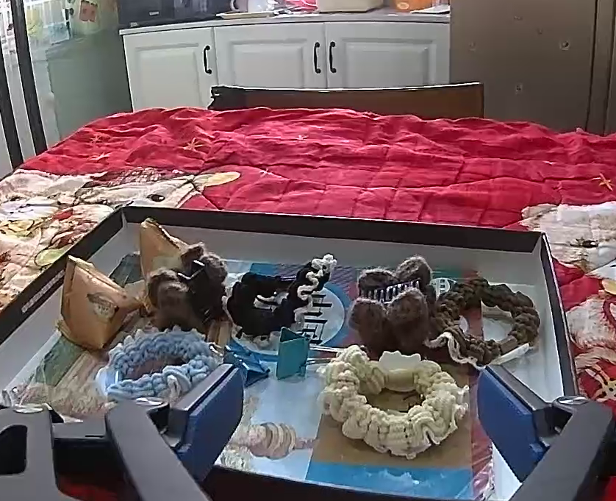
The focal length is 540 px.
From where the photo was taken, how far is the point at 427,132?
2.095 feet

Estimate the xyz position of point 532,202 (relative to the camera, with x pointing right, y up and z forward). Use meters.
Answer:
(0.201, 0.043, 0.464)

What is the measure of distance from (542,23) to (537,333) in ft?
4.120

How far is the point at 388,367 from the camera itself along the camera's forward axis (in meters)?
0.271

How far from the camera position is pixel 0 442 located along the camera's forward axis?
74 millimetres

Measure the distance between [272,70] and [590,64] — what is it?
1142 millimetres

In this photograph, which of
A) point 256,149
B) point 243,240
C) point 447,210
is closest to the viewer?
point 243,240

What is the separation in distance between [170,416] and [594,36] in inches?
58.56

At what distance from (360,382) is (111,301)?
16.0 cm

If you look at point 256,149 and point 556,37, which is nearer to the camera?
point 256,149

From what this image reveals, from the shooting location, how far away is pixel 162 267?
347 mm

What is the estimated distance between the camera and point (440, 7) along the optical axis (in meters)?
1.764

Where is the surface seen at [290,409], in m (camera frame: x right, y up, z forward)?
(-0.010, -0.081, 0.272)

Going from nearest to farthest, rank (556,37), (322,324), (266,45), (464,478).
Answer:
(464,478) → (322,324) → (556,37) → (266,45)

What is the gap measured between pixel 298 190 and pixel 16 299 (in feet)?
0.940

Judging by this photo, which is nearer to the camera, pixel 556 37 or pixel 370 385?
pixel 370 385

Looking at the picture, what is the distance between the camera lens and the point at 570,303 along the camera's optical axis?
0.332m

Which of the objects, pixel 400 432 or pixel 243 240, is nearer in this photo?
pixel 400 432

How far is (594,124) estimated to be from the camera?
4.372ft

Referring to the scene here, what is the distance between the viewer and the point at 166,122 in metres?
0.735

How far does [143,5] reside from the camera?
6.763 feet

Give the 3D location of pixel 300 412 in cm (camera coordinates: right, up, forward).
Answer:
(-0.5, -8.1, 26.9)

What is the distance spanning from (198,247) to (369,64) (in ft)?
5.427
